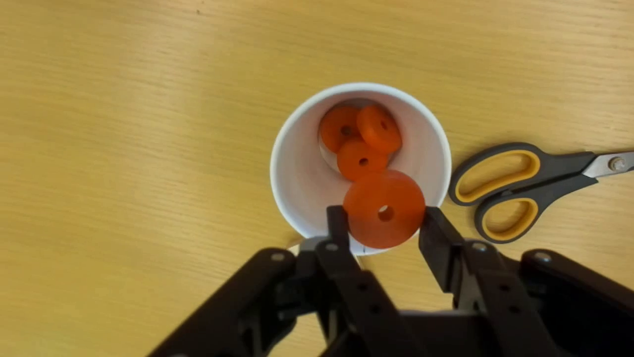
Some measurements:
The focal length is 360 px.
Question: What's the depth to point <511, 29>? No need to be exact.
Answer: about 25cm

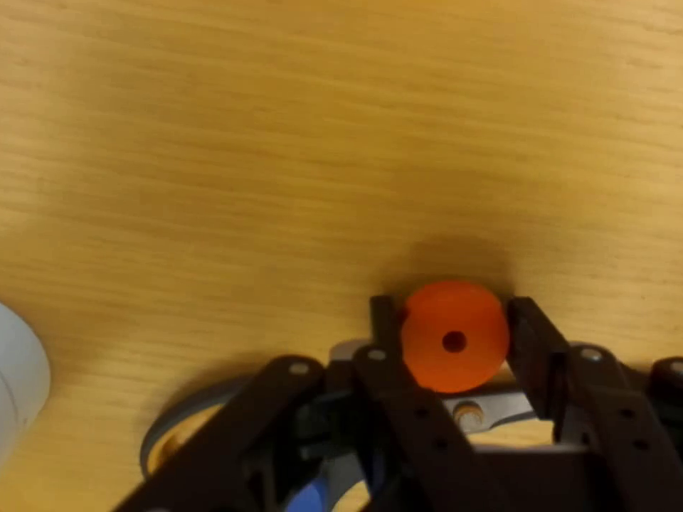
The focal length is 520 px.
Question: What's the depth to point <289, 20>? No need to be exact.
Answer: about 14cm

